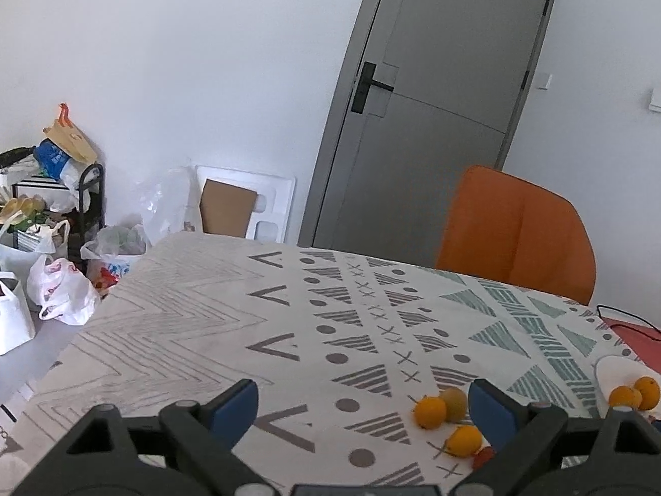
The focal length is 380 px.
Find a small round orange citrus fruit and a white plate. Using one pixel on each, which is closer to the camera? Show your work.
Small round orange citrus fruit: at (432, 410), depth ≈ 26.9 cm
White plate: at (613, 371), depth ≈ 37.5 cm
Depths: 26.9 < 37.5
Closer: small round orange citrus fruit
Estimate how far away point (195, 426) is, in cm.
8.1
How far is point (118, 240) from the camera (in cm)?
131.0
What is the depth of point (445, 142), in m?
1.626
